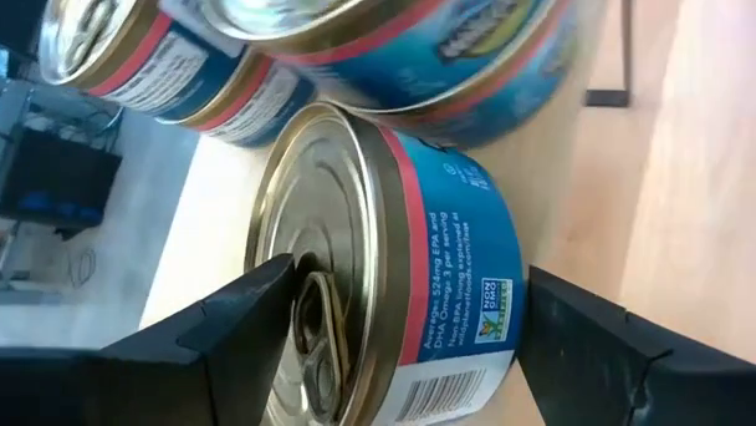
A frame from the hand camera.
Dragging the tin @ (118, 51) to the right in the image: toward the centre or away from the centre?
toward the centre
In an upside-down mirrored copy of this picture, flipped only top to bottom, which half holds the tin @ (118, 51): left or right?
left
